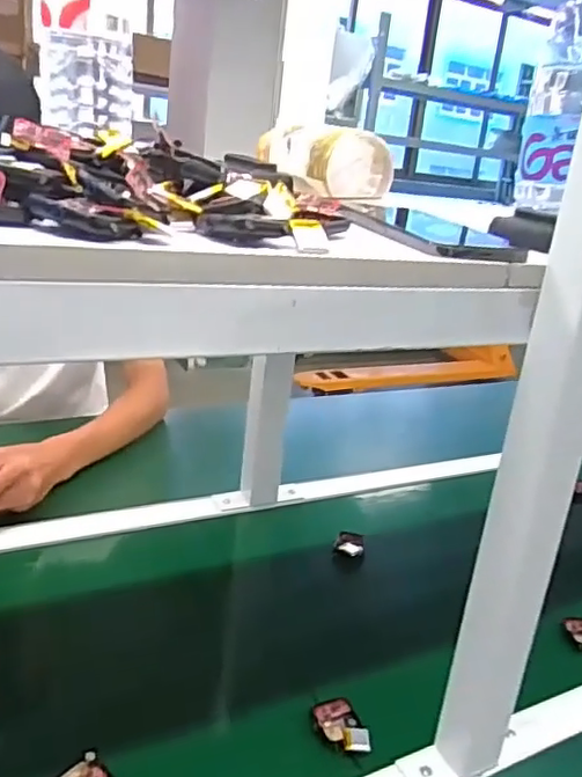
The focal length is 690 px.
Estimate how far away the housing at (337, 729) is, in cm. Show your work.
Edge pixels: (324, 701), (362, 754)
Physical size ≈ 5.6 cm
Size in the image = sqrt((362 - 324)^2 + (754 - 701)^2) = 65 px
Distance = focal length * physical size / size in the image = 690 * 5.6 / 65 = 59.4 cm
